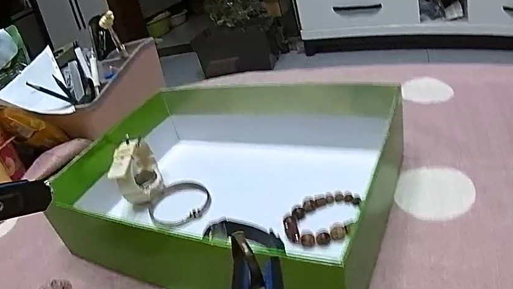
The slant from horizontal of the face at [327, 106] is 88 degrees.
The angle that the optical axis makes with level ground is 31 degrees.
